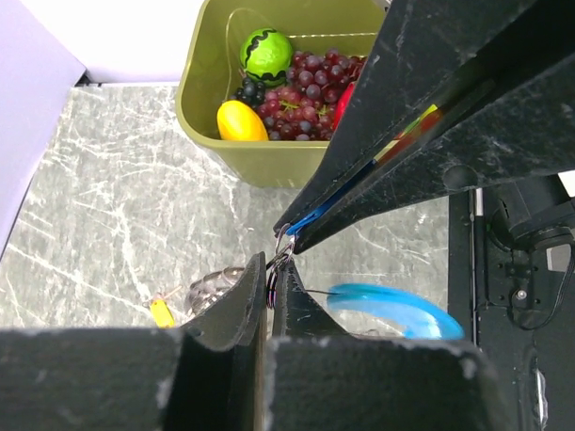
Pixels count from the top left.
- Is the point at column 261, row 335 less than 100 millimetres from the camera? Yes or no?
- Yes
- I'm wondering how far the point at column 206, row 231 is from the point at column 203, row 137. In millimetres, please. A rough figure will do. Use a full sentence.
- The point at column 206, row 231 lies at a distance from the point at column 203, row 137 of about 187 millimetres.
- What's the camera depth reading for the point at column 407, row 246 (millimetres)? A rough figure will do. Use a full sentence.
- The z-distance from the camera to the point at column 407, row 246 is 501 millimetres.
